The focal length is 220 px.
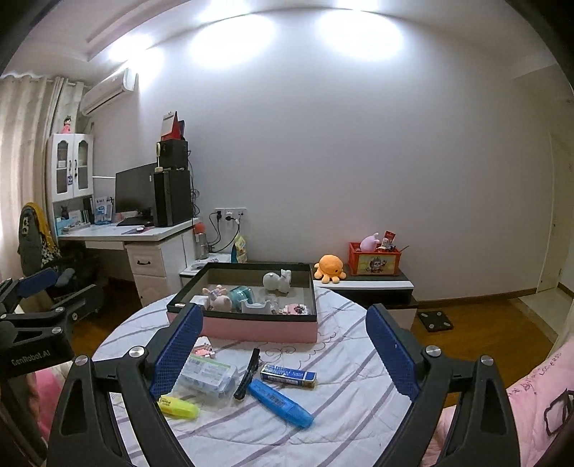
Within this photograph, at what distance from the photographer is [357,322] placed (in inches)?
15.66

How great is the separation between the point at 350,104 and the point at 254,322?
150.2 centimetres

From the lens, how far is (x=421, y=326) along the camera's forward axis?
132.5 centimetres

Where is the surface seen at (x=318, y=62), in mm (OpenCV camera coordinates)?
(262, -1320, 1170)

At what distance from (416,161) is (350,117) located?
0.559 meters

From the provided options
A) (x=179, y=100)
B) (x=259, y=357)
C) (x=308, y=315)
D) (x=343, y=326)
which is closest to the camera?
(x=259, y=357)

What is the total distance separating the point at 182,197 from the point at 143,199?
0.396 m

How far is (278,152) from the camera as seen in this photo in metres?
1.400

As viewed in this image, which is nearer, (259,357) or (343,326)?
(259,357)

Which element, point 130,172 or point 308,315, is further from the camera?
point 130,172

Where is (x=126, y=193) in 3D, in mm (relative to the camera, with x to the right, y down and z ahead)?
(-1292, -441, 1462)

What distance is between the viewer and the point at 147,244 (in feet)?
3.667

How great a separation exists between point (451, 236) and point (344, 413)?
1.733 m

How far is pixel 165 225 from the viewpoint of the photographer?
1.290m

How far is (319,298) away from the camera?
49.9cm

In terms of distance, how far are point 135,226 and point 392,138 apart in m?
1.933

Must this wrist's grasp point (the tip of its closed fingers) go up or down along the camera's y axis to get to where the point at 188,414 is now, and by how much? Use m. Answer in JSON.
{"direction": "down", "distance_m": 0.170}

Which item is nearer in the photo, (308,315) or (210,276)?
(308,315)

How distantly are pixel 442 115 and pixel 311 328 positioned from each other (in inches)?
71.07

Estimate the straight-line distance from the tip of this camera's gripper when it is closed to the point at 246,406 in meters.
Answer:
0.202

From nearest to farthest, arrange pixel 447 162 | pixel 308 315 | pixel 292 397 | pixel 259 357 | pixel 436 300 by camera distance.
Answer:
pixel 292 397
pixel 259 357
pixel 308 315
pixel 447 162
pixel 436 300

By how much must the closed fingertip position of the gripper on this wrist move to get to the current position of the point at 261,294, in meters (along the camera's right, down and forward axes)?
(-0.051, 0.079, 0.395)

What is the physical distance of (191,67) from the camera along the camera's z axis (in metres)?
1.270

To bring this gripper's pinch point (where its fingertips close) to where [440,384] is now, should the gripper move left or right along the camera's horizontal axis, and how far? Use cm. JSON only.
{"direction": "right", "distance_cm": 5.0}

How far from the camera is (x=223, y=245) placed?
1.615 metres

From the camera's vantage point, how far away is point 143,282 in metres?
1.199

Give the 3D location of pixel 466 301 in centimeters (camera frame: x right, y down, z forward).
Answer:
(170.7, 51.4, 147.3)
